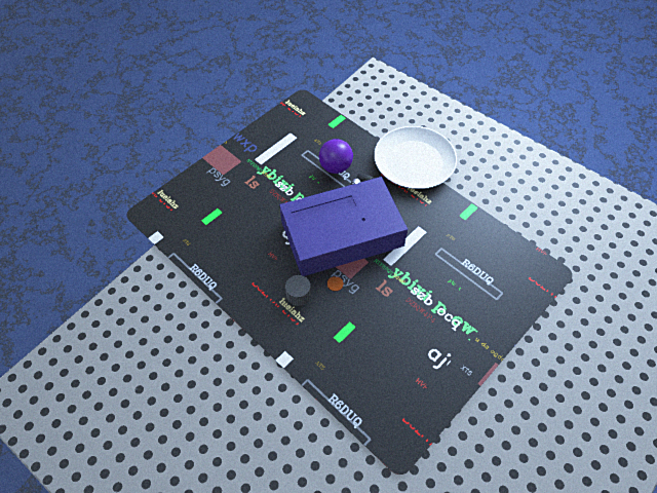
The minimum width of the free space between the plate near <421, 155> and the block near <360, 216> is 25 mm.
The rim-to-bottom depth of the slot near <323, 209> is 3 mm.
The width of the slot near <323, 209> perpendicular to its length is 22 mm.
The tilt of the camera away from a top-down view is 33°.
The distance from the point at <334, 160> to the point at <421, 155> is 163 mm.
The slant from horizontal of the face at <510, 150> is 0°.
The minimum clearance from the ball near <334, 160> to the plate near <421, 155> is 38 mm.
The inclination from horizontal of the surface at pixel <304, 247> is 0°.
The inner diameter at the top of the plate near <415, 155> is 135 mm.
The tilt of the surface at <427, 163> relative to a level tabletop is 0°.
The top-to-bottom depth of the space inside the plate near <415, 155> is 14 mm.
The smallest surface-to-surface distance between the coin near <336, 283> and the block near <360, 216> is 16 mm.
